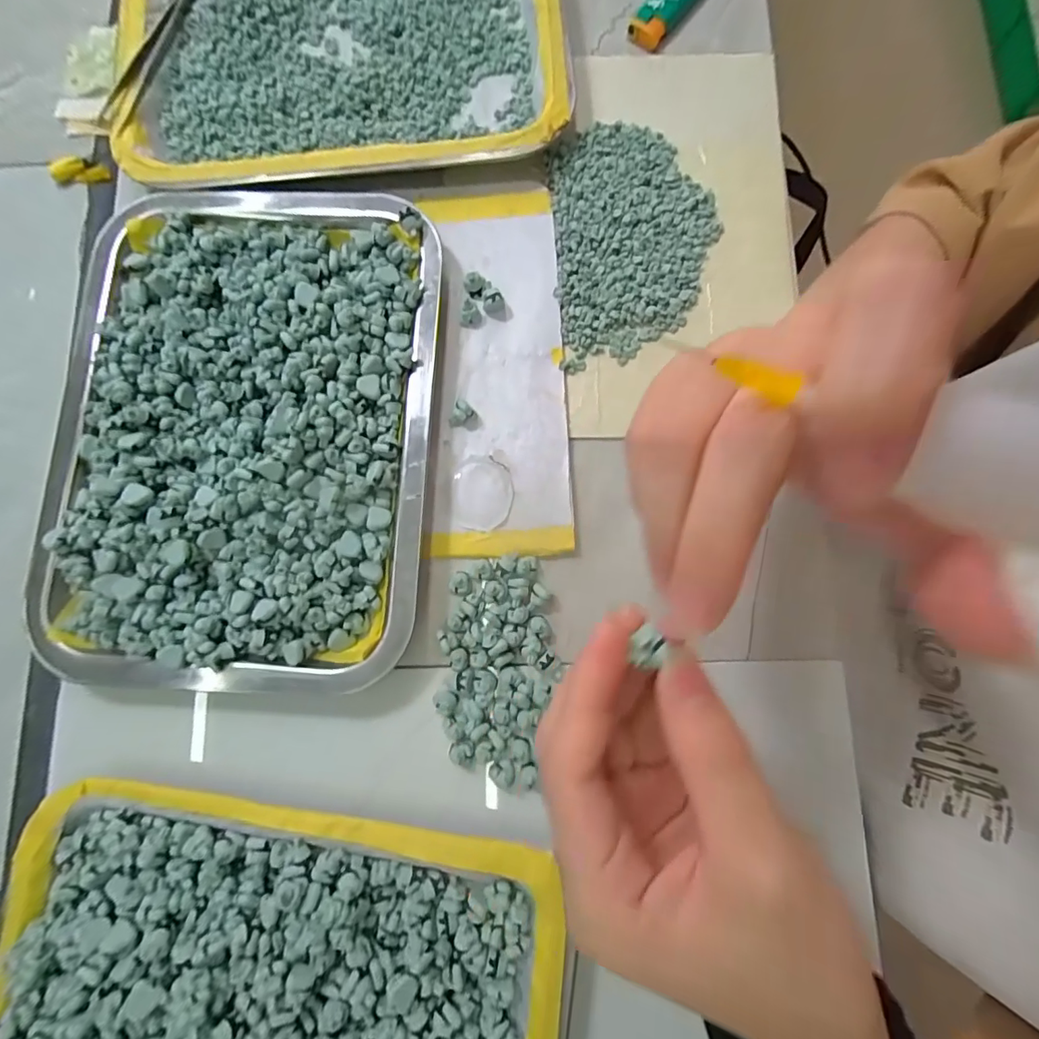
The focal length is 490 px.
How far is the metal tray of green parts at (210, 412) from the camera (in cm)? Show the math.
Opposite edges: (233, 191), (233, 692)
True span ≈ 25.6 cm
Span in pixels = 692 - 191 = 501 px
Distance from the camera = focal length × true span / span in pixels = 490 × 25.6 / 501 = 25.0 cm
